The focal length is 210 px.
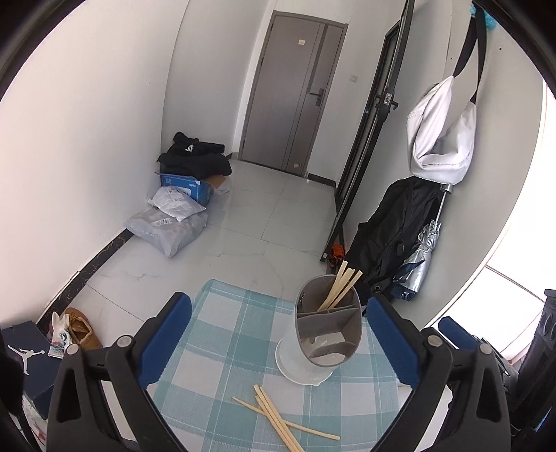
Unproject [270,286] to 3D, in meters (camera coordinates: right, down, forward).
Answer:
(-0.035, 0.248, 1.067)

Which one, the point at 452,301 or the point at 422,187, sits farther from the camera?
the point at 422,187

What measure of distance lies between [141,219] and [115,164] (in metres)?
0.35

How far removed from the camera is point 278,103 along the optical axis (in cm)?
212.0

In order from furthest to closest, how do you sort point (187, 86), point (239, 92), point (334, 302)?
point (239, 92) → point (187, 86) → point (334, 302)

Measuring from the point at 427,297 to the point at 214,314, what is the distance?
52.7 cm

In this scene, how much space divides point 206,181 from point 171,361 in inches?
45.37

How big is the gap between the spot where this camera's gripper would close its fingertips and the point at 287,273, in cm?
105.7

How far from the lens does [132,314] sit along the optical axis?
719mm

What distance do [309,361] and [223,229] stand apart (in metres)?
1.18

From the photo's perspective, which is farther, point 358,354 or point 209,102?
point 209,102

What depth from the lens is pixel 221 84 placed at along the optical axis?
4.968 feet

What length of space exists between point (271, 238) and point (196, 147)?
0.78 m

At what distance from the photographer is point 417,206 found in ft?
1.54

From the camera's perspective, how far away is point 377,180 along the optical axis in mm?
1058

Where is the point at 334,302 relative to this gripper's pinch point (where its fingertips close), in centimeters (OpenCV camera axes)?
(8.9, 6.6, 18.5)

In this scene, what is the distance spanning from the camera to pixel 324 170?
8.118ft

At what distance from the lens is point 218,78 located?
140.6 cm

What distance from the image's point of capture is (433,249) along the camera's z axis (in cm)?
48.4

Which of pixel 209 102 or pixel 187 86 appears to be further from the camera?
pixel 209 102

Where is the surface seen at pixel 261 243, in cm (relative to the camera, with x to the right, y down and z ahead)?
(-10.1, 3.7, 133.3)

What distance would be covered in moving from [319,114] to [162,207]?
1.94 meters

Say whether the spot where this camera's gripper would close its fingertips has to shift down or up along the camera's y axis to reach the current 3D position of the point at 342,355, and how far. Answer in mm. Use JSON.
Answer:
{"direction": "down", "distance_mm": 145}

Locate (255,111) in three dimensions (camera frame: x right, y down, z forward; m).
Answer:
(-0.258, -1.485, 2.219)

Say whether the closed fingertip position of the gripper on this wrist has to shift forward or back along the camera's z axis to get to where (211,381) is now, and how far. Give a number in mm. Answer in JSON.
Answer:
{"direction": "forward", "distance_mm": 158}

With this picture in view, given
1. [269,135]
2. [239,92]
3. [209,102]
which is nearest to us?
[209,102]

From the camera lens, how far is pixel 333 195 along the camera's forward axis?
231.4 centimetres
